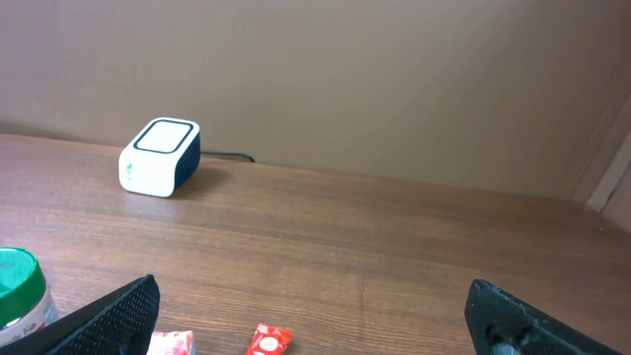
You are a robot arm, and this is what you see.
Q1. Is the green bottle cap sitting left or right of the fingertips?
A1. left

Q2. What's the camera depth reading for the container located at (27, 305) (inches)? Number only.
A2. 8.5

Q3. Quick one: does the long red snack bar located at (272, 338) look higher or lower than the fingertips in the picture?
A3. lower

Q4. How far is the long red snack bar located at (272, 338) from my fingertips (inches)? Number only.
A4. 8.4

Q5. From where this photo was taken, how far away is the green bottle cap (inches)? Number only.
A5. 8.4

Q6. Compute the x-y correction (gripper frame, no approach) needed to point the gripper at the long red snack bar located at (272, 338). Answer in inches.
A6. 1.4 to the left, 6.7 down

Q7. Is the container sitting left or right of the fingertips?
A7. left

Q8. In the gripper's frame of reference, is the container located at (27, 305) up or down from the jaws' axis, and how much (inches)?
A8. 3.8 down

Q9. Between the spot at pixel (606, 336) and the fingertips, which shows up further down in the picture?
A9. the spot at pixel (606, 336)

